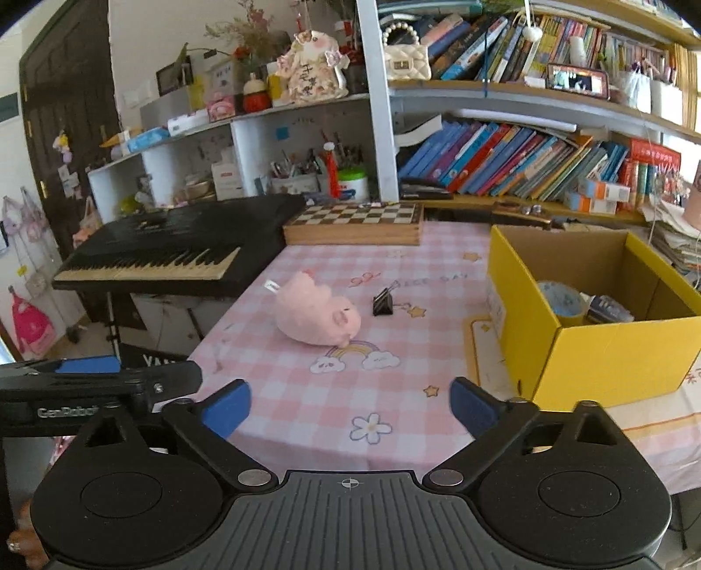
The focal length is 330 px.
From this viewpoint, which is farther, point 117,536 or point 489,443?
point 489,443

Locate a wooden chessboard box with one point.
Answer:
(355, 223)

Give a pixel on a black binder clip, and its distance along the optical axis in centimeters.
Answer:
(384, 304), 44.2 centimeters

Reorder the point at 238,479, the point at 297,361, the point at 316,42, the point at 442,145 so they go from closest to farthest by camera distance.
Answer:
the point at 238,479, the point at 297,361, the point at 316,42, the point at 442,145

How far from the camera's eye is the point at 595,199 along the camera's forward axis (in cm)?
60.0

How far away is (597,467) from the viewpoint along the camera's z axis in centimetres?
4.6

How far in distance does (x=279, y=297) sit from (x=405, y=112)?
73.6 cm

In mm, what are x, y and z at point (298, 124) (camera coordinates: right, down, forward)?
(-172, -572, 927)

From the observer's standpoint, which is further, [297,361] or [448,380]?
[297,361]

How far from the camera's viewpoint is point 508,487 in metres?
0.048

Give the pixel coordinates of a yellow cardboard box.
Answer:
(604, 368)

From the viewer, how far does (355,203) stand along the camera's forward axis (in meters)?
0.804

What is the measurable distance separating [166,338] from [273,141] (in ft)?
2.992

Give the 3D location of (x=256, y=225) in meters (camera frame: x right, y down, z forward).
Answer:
(-0.211, -0.173, 0.694)

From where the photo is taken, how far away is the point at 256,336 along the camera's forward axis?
0.431m

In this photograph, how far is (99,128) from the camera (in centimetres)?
103.5

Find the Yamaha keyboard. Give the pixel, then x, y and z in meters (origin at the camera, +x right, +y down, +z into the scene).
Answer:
(175, 259), at (-0.412, -0.103, 0.680)

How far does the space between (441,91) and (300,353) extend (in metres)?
0.683

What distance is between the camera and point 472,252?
57.0 centimetres

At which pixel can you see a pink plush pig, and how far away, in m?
(317,317), 0.370 m

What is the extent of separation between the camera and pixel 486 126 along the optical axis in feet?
2.099

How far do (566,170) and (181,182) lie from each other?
1237 millimetres
